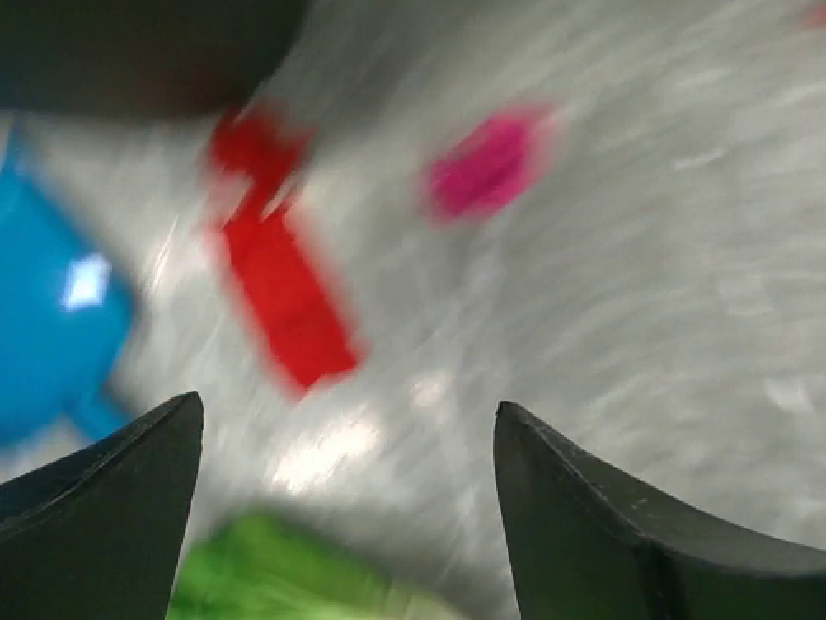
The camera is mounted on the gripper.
(1) Shove the blue dustpan away from the red strip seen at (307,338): does it go right or left in this picture?
Solution: left
(2) If you numbered the blue dustpan and the red strip from left to right, which would get number 1: the blue dustpan or the red strip?
Solution: the blue dustpan
